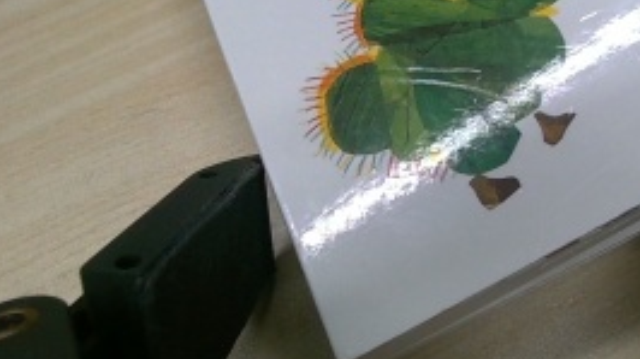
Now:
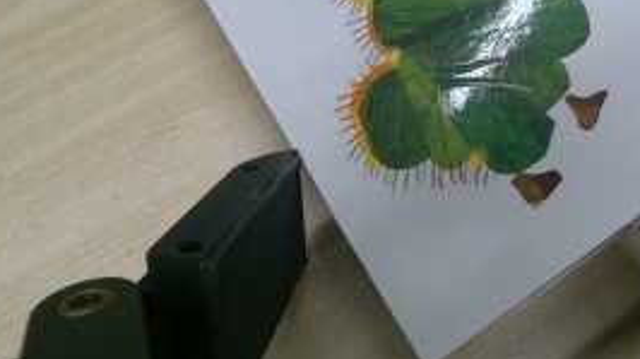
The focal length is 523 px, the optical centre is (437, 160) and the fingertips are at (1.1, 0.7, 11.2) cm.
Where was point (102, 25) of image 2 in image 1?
[103, 7]
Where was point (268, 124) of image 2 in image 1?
[241, 113]
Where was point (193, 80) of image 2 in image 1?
[178, 65]
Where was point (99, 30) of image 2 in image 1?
[100, 12]
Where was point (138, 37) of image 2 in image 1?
[134, 21]
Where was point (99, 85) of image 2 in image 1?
[91, 65]
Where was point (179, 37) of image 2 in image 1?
[172, 22]
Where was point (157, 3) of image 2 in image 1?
out of view
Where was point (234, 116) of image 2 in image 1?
[211, 103]
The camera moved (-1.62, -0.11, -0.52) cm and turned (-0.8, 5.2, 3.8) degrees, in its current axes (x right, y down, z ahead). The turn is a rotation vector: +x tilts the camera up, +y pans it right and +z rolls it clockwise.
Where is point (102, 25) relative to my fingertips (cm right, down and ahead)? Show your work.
Match in image 1: (103, 7)
Lens distortion: small
Corrected for the turn = (103, 7) rotated by (0.8, -5.2, -3.8) degrees = (20, 14)
Shift in x = 20 - 102 = -82 px
Pixels from centre = 20 - 437 = -417 px
Depth = (focal length * move right - pixels from centre * move ahead) / shift = (523 * (-1.62) - (-417) * (-0.52)) / (-82) = (-847.26 - 216.84) / (-82) = -1064.1 / (-82) = 13.0 cm
Right of the camera ≈ -8.5 cm
Down from the camera ≈ -3.4 cm
From the fingertips = (right, down, depth) - fingertips = (-8.5, -3.4, 13.0) - (1.1, 0.7, 11.2) = (-9.6, -4.1, 1.8) cm
Between the fingers? no
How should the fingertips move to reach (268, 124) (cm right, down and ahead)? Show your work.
Match in image 1: (241, 113)
Lens distortion: small
Corrected for the turn = (241, 113) rotated by (0.8, -5.2, -3.8) degrees = (181, 119)
Shift in x = 181 - 268 = -87 px
Pixels from centre = 181 - 437 = -256 px
Depth = (focal length * move right - pixels from centre * move ahead) / shift = (523 * (-1.62) - (-256) * (-0.52)) / (-87) = (-847.26 - 133.12) / (-87) = -980.38 / (-87) = 11.3 cm
Right of the camera = (x - centre x) * depth / focal length = (268 - 437) * 11.3 / 523 = -3.7 cm
Down from the camera = (y - centre y) * depth / focal length = (124 - 160) * 11.3 / 523 = -0.8 cm
From the fingertips = (right, down, depth) - fingertips = (-3.7, -0.8, 11.3) - (1.1, 0.7, 11.2) = (-4.8, -1.5, 0.1) cm
Between the fingers? maybe
